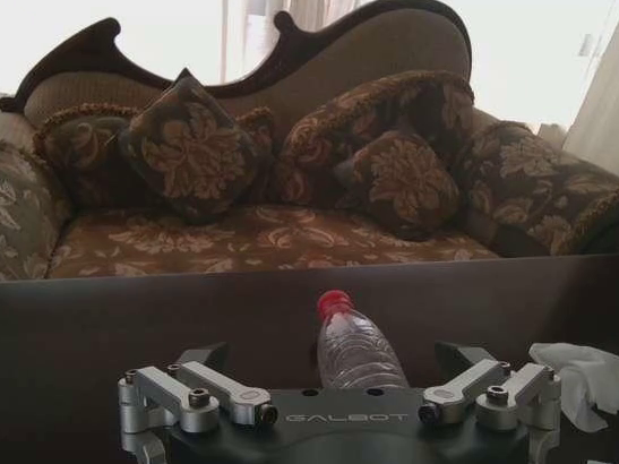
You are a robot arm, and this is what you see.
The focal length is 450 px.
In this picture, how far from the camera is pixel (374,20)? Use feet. roughly 5.3 feet
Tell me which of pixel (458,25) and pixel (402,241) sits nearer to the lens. pixel (402,241)
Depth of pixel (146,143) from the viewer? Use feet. roughly 4.1 feet
